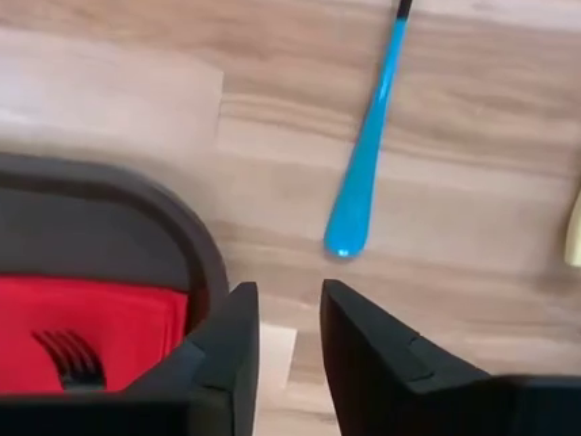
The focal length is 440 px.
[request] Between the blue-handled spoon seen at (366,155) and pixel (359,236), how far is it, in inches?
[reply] 1.6
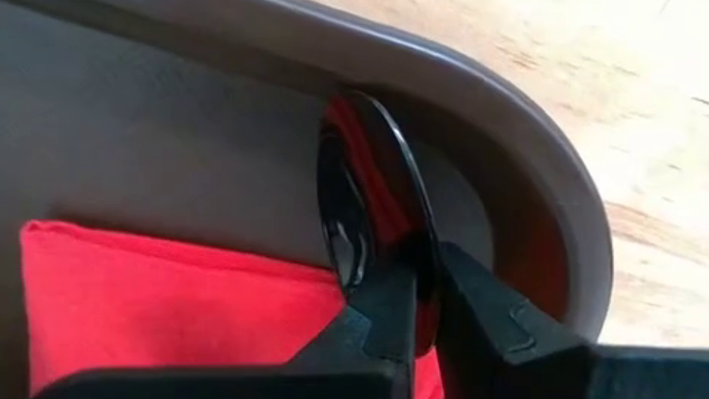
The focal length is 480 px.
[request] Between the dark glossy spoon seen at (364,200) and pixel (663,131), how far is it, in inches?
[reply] 2.8
